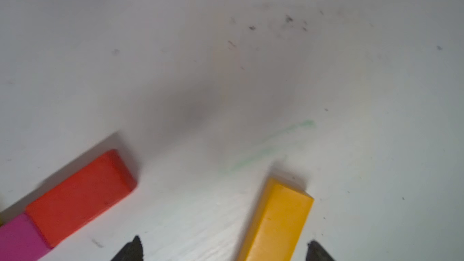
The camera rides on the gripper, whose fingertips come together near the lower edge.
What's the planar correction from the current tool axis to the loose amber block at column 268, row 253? 0.033 m to the right and 0.051 m down
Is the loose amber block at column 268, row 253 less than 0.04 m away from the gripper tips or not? no
